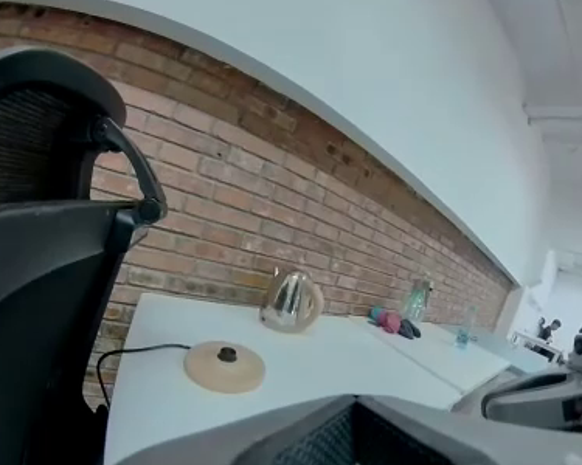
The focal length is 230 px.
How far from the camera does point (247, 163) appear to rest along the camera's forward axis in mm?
762

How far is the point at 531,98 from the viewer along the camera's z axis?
1.383 m

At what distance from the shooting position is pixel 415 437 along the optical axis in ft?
0.164

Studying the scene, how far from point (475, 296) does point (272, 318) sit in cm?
210.9

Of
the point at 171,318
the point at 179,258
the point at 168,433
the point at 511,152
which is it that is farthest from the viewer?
the point at 511,152

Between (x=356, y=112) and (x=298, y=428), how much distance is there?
0.843m

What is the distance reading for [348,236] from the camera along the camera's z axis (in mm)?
961

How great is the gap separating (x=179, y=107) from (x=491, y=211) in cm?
186.9

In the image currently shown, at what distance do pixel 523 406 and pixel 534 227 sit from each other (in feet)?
11.725

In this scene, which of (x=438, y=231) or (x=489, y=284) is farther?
(x=489, y=284)

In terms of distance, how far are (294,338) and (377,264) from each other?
1.989 feet

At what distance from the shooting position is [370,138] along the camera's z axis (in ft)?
2.551

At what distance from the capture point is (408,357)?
66.8 cm

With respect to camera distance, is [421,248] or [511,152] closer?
[421,248]

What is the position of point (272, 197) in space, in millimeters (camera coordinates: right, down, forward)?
(-63, -117, 808)

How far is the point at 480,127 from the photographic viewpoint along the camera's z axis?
3.638 ft

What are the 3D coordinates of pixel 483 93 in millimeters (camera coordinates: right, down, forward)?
(1134, -964, 1095)

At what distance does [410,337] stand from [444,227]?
0.793m

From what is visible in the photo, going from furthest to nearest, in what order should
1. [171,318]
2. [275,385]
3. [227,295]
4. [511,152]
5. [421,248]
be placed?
[511,152] > [421,248] > [227,295] > [171,318] > [275,385]

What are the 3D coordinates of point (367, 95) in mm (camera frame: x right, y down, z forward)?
(236, -485, 744)

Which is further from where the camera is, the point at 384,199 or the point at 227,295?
the point at 384,199

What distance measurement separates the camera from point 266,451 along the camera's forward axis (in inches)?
2.02

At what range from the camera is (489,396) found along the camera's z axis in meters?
0.123
